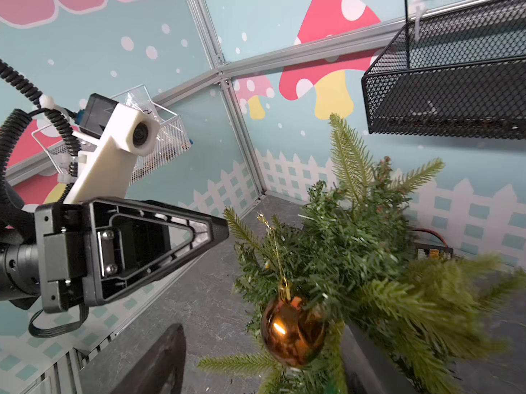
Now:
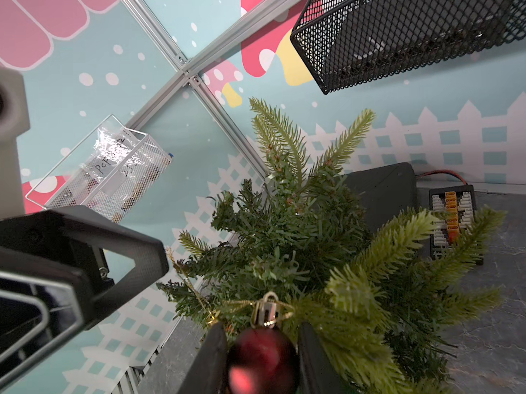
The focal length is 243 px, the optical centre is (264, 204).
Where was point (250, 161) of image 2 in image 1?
[252, 173]
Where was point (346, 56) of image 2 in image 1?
[403, 109]
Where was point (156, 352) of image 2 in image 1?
[109, 338]
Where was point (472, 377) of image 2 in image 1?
out of view
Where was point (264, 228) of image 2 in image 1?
[341, 225]
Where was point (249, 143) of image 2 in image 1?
[256, 156]
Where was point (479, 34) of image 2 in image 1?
[515, 126]
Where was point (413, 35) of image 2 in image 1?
[465, 111]
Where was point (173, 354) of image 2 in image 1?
[131, 343]
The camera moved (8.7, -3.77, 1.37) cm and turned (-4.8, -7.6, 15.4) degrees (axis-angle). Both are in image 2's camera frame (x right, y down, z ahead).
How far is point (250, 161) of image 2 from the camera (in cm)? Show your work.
Match in image 1: (252, 173)
Lens distortion: small
Without the rotation = (252, 173) rotated by (4.8, 7.6, -15.4) degrees = (273, 152)
Shift in x = 273 - 250 = 23 px
Pixels from centre = 273 - 264 = 9 px
Depth = (focal length * move right - pixels from centre * move ahead) / shift = (243 * 8.7 - 9 * 1.37) / 23 = (2114.1 - 12.33) / 23 = 2101.77 / 23 = 91.4 cm
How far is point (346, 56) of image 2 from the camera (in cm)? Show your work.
Match in image 1: (403, 109)
Lens distortion: small, but non-square pixels can throw off triangulation
Depth by eye: about 25.9 cm
